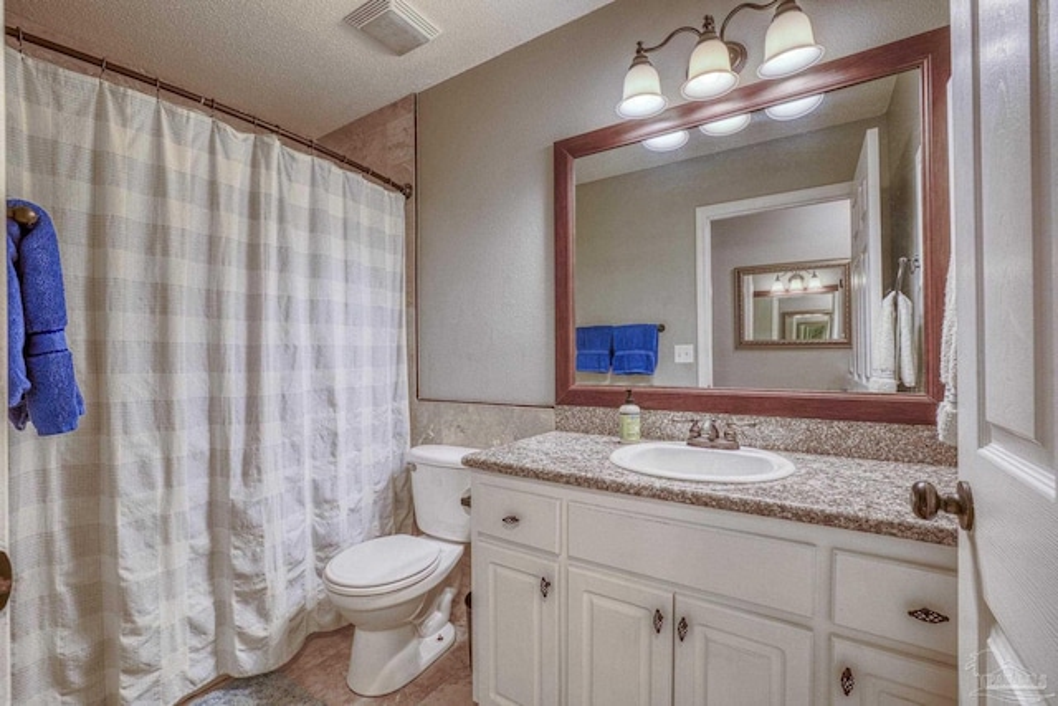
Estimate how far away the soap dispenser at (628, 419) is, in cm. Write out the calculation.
Endpoints: (630, 389), (629, 443)
Real size ≈ 18.0 cm
Size in the image = sqrt((630 - 629)^2 + (443 - 389)^2) = 54 px
Focal length ≈ 470 px
Depth = focal length * real size / size in the image = 470 * 18.0 / 54 = 156.7 cm
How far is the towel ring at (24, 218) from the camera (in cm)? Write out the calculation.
Endpoints: (7, 210), (38, 221)
Real size ≈ 7.2 cm
Size in the image = sqrt((38 - 7)^2 + (221 - 210)^2) = 33 px
Depth = focal length * real size / size in the image = 470 * 7.2 / 33 = 102.5 cm
